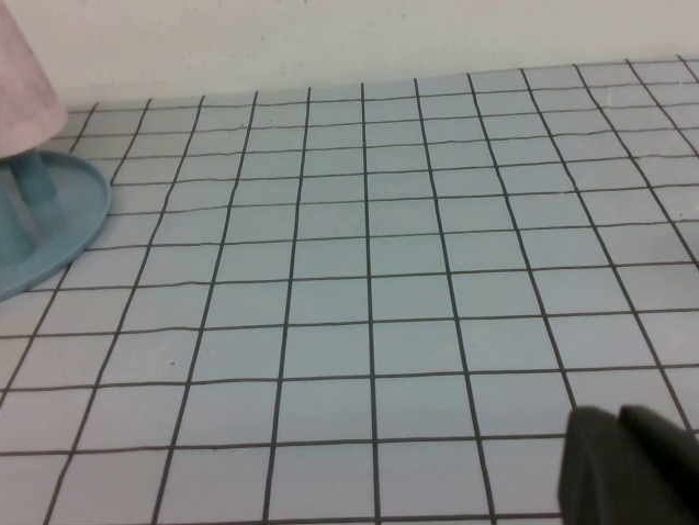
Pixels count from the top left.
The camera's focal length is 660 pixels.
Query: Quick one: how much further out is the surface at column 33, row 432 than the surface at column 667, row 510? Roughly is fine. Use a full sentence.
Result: The front-to-back separation from the surface at column 667, row 510 back to the surface at column 33, row 432 is 232 millimeters.
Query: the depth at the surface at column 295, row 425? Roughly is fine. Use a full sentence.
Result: The range from the camera to the surface at column 295, row 425 is 313 millimeters.
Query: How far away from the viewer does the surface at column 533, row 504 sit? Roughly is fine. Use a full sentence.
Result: The camera is separated from the surface at column 533, row 504 by 279 millimeters.
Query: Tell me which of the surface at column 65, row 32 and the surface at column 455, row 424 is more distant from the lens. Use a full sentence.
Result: From the camera's viewpoint, the farther of the surface at column 65, row 32 and the surface at column 455, row 424 is the surface at column 65, row 32.
